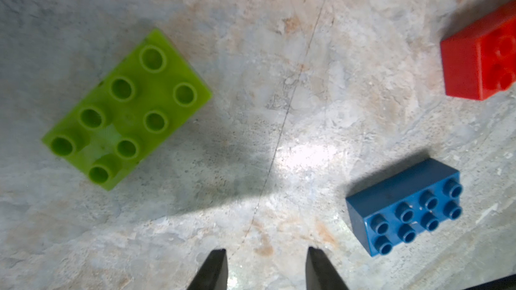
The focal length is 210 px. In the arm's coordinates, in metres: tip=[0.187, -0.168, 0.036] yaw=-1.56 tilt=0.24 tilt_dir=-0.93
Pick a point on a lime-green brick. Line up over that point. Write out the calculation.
Lime-green brick: at (153, 92)
Where the gripper would land: (254, 212)
Error right in the picture ~ -0.041 m
Error up in the picture ~ 0.067 m
Picture right, in the arm's axes = (cos(yaw), sin(yaw)) = (cos(-1.56), sin(-1.56)) = (0.011, -1.000)
Picture up, in the arm's axes = (-sin(yaw), cos(yaw)) = (1.000, 0.011)
Move = error right * picture right + error up * picture up = -0.041 * (0.011, -1.000) + 0.067 * (1.000, 0.011) = (0.067, 0.042) m
New position = tip + move = (0.187, -0.168) + (0.067, 0.042) = (0.254, -0.126) m
Distance to move = sqrt(0.067**2 + 0.042**2) = 0.079 m
Lined up before moving (within 0.02 m)? 0.079 >= 0.02, so no
